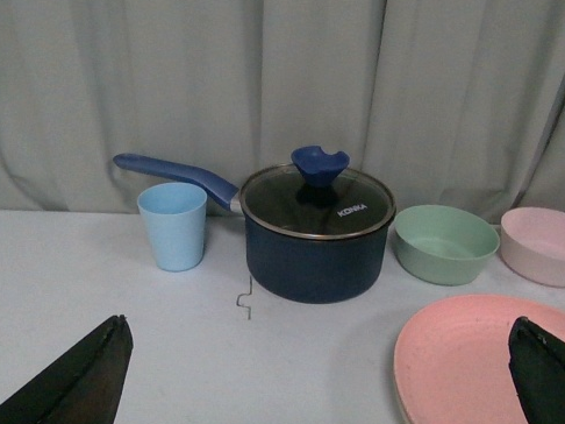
Looking at the image, does the pink plate near (460,407) sit to the right of the end effector?
yes
Range to the pink plate near (460,407) in centimeters? Number only.
38.0
According to the camera on the gripper, do we move up or down to point at the pink plate near (460,407)?
down
